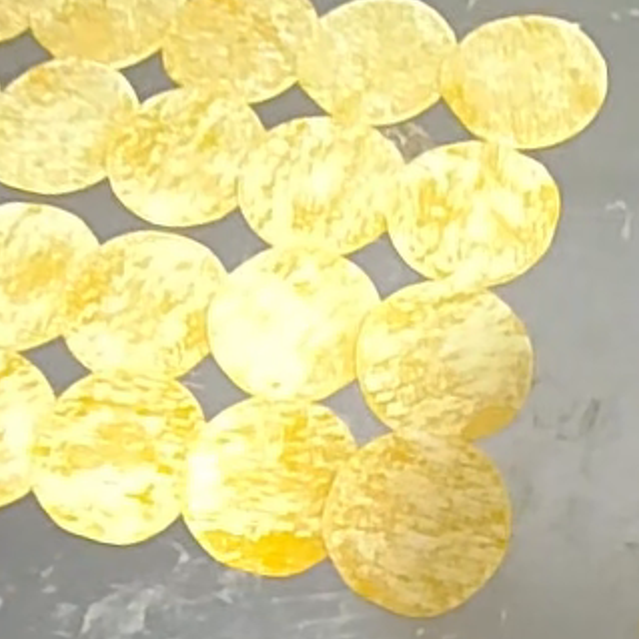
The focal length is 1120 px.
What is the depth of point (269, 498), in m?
0.519
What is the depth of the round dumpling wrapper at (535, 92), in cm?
59.1
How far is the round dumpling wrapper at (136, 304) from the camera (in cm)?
55.6
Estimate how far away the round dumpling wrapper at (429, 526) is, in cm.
50.9
